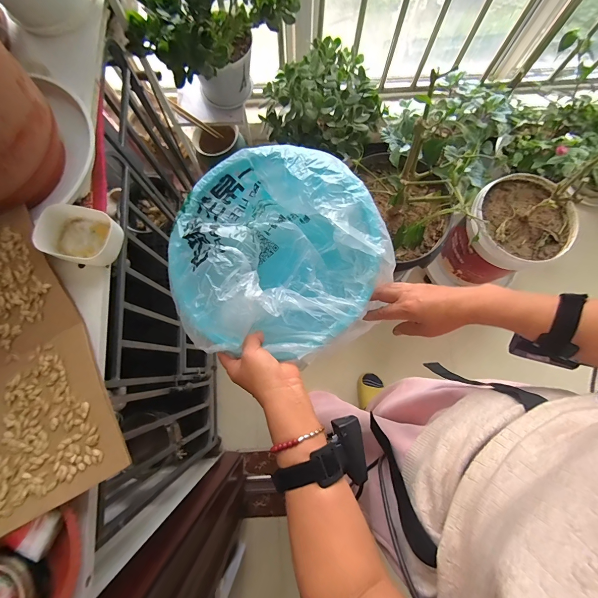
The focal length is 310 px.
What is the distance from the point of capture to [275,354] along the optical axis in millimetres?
401

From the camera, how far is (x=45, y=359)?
43.0 centimetres

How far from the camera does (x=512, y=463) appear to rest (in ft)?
0.856

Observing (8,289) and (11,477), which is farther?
(8,289)

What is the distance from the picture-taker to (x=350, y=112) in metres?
0.870

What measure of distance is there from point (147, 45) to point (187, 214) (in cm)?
53.0

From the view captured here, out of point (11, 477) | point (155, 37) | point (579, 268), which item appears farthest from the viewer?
point (579, 268)

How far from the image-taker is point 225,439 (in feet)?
3.834

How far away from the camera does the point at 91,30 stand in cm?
57.9

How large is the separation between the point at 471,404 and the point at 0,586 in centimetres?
58.3

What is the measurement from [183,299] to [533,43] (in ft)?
5.174

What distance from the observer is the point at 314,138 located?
2.879 feet

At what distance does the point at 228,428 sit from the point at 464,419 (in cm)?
99.4

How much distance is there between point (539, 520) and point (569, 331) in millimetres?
248

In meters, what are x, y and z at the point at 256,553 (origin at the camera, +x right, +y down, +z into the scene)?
(-0.165, 0.989, 1.214)

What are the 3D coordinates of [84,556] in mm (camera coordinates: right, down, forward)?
(-267, 320, 389)

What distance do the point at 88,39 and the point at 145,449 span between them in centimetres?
96.5

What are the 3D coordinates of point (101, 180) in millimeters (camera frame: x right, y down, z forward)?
(-332, -200, 526)

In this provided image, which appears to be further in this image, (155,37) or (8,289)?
(155,37)

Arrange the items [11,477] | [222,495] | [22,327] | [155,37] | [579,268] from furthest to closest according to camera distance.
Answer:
[579,268] > [222,495] > [155,37] > [22,327] > [11,477]

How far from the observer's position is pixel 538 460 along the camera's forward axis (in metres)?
0.251

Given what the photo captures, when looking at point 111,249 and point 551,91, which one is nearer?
point 111,249

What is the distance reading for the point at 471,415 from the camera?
367 mm
